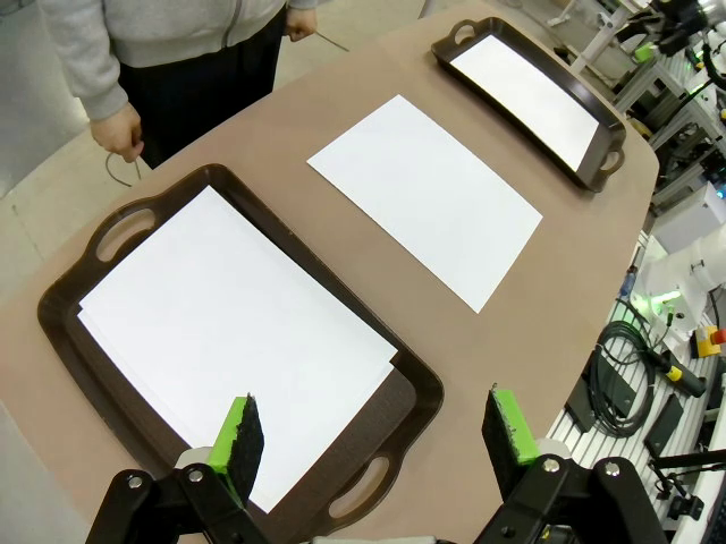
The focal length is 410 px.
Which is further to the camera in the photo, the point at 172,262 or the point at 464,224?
the point at 464,224

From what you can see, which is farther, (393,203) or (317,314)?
(393,203)

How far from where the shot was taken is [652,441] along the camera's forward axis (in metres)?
0.644

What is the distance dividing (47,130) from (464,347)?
75.78 inches

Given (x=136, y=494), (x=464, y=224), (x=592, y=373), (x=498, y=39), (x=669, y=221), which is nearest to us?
(x=136, y=494)

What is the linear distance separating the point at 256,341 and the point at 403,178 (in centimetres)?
29.2

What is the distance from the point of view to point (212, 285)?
0.432m

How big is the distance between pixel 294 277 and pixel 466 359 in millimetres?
227

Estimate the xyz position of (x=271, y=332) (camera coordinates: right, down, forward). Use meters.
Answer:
(-0.095, 0.062, 0.429)

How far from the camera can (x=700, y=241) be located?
0.647 meters

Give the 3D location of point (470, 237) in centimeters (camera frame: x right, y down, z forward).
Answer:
(14.8, -5.0, 53.9)

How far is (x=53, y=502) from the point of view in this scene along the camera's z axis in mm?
923

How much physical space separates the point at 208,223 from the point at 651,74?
213.7 cm

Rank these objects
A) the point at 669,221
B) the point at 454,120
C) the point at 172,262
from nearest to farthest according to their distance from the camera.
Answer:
1. the point at 172,262
2. the point at 454,120
3. the point at 669,221

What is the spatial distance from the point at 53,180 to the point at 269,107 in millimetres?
1356

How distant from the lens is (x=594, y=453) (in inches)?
24.29

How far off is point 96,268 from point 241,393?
219 millimetres

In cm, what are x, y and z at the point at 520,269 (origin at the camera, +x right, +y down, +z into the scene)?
(22.3, -0.7, 54.2)

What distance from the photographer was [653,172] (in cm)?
73.9

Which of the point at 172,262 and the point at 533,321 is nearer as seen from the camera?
the point at 172,262

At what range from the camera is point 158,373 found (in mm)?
384

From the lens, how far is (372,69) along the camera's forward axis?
0.617 metres

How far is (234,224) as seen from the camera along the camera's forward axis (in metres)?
0.461
